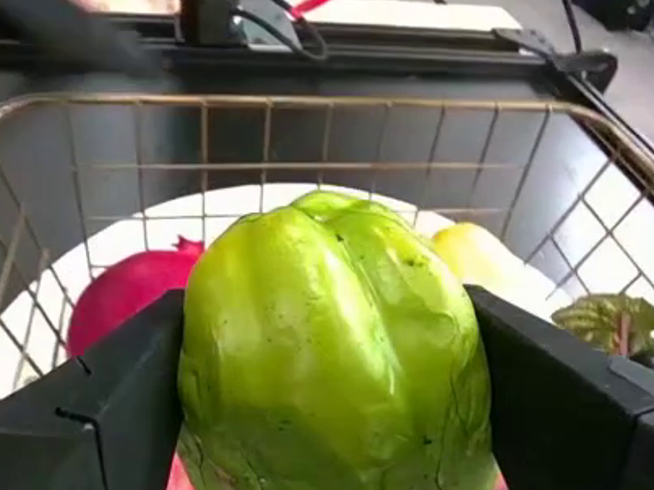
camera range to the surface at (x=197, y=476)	0.093 metres
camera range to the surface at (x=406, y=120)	0.473 metres
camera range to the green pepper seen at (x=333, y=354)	0.078 metres
